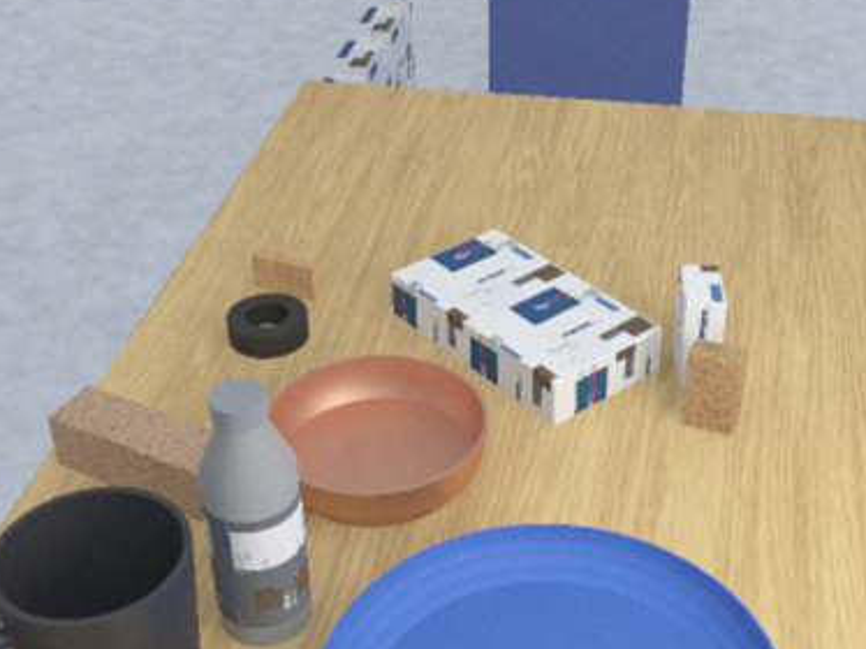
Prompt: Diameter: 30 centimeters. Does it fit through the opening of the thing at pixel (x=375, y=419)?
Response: no

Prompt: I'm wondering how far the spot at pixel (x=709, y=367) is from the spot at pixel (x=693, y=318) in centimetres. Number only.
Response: 5

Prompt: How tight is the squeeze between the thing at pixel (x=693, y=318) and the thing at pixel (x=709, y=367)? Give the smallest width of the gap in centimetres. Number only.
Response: 2

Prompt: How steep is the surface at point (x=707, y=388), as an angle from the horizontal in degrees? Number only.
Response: 90

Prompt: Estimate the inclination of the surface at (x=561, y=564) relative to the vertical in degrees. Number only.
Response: 60

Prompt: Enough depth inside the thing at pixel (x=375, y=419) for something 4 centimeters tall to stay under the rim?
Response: no

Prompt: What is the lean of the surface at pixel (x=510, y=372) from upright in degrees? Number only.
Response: 1

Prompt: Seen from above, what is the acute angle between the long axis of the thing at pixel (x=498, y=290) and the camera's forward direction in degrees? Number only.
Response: 37

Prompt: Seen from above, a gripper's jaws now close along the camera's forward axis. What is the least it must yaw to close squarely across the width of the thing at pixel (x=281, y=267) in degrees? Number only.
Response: 25

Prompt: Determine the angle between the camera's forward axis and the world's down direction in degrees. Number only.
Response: 56

